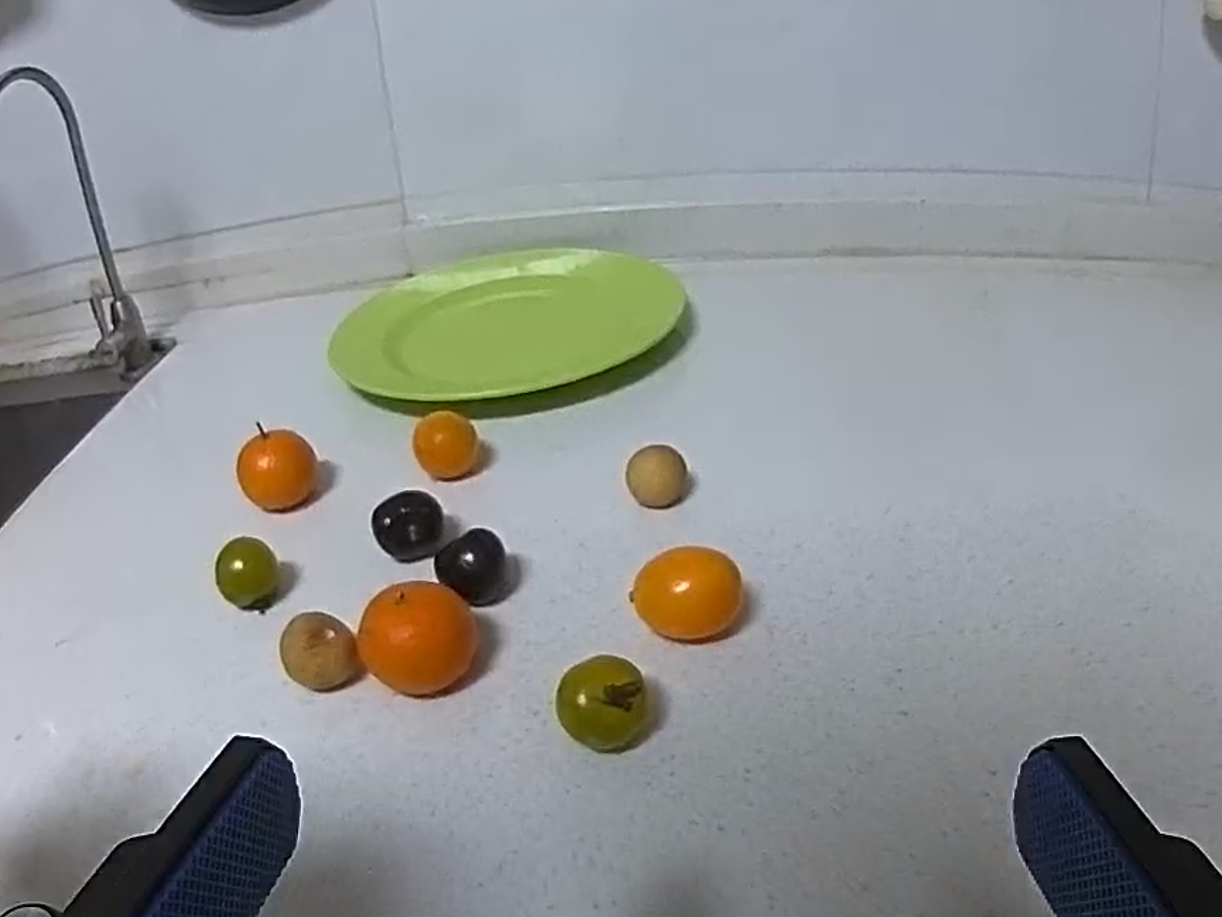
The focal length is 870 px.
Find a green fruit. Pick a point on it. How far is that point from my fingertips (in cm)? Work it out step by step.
Where the fingertips would meet: at (662, 723), depth ≈ 12.9 cm
Green fruit: at (601, 694), depth ≈ 25.5 cm
Ahead = object depth − fingertip depth = 25.5 − 12.9 = 12.6 cm
Right of the fingertips ≈ -1.7 cm
Down from the fingertips ≈ 2.6 cm
Straight-line distance = √(ahead² + right² + down²) = √(12.6² + (-1.7)² + 2.6²) = 13.0 cm
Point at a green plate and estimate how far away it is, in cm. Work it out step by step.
Location: (506, 324)
Opposite edges: (328, 352), (685, 297)
Apparent size = √((685 − 328)² + (352 − 297)²) = 361 px
Physical size ≈ 21.8 cm
Depth = focal length × physical size ÷ apparent size = 870 × 21.8 ÷ 361 = 52.5 cm
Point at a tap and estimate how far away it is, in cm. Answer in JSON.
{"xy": [115, 311], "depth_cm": 56.6}
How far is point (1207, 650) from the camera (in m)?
0.27
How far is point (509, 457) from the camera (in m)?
0.42
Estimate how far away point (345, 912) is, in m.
0.22
